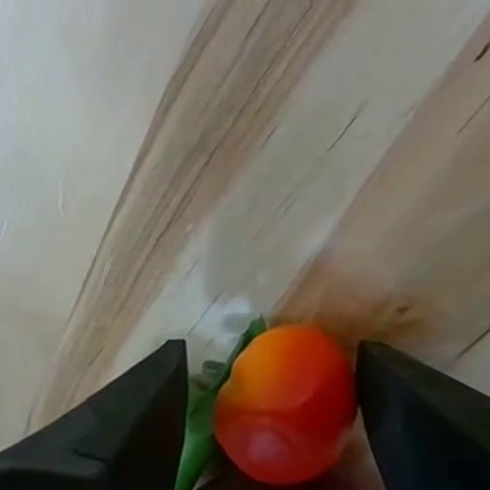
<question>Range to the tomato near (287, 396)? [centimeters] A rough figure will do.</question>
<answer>Roughly 10 centimeters.</answer>
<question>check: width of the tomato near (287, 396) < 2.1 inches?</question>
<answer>Yes.</answer>
